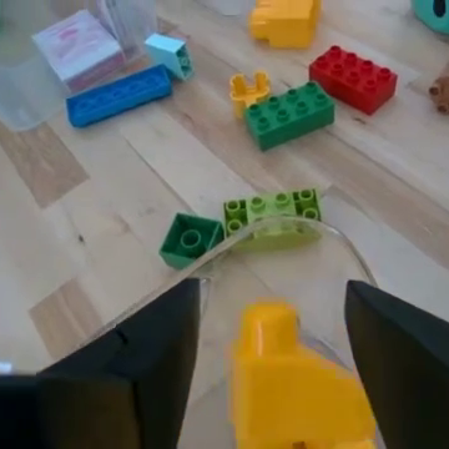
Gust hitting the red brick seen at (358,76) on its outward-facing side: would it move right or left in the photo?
Left.
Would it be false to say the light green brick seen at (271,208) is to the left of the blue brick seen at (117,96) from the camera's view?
Yes.
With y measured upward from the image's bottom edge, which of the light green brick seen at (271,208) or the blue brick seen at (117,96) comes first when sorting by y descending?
The blue brick.
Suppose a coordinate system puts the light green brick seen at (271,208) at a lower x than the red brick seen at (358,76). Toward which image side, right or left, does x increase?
Right.
